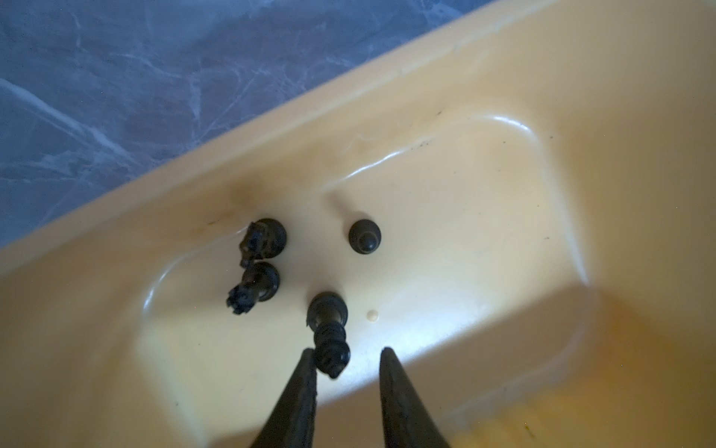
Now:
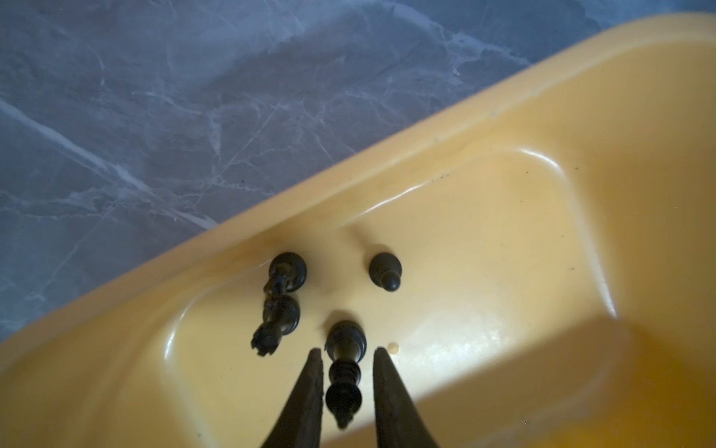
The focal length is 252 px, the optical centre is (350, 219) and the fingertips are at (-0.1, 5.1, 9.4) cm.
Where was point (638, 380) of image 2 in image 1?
[608, 344]
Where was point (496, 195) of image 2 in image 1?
[475, 164]
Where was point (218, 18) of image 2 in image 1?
out of view
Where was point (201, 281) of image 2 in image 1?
[177, 245]
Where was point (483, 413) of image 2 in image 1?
[462, 380]
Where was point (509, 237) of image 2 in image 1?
[487, 206]
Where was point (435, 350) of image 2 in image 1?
[414, 318]
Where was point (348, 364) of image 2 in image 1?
[331, 327]
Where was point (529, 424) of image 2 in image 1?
[505, 390]
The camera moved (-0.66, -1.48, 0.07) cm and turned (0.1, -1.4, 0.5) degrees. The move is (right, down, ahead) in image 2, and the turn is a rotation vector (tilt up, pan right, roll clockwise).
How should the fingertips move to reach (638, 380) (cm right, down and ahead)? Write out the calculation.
Same point in image 1: (608, 344)
Lens distortion: small
Without the rotation = (608, 344) rotated by (-0.1, 1.4, -0.5) degrees = (622, 345)
Parallax in y = 345 − 380 = -35 px
Pixels from centre = 345 − 219 = 126 px
Depth = (focal length × move down − pixels from centre × move ahead) / parallax = (252 × (-1.48) − 126 × 0.07) / (-35) = (-372.96 − 8.82) / (-35) = -381.78 / (-35) = 10.9 cm
Right of the camera ≈ 12.5 cm
Down from the camera ≈ 6.6 cm
Offset = (right, down, depth) − fingertips = (12.5, 6.6, 10.9) − (-0.1, 5.1, 9.4) = (12.6, 1.5, 1.5) cm
Between the fingers? no
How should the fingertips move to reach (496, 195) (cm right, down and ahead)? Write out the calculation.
Same point in image 1: (475, 164)
Lens distortion: small
Without the rotation = (475, 164) rotated by (-0.1, 1.4, -0.5) degrees = (482, 163)
Parallax in y = 163 − 195 = -32 px
Pixels from centre = 163 − 219 = -56 px
Depth = (focal length × move down − pixels from centre × move ahead) / parallax = (252 × (-1.48) − (-56) × 0.07) / (-32) = (-372.96 − (-3.92)) / (-32) = -369.04 / (-32) = 11.5 cm
Right of the camera = (x − centre x) × depth / focal length = (496 − 350) × 11.5 / 252 = 6.7 cm
Down from the camera = (y − centre y) × depth / focal length = (195 − 219) × 11.5 / 252 = -1.1 cm
Offset = (right, down, depth) − fingertips = (6.7, -1.1, 11.5) − (-0.1, 5.1, 9.4) = (6.8, -6.2, 2.1) cm
Between the fingers? no
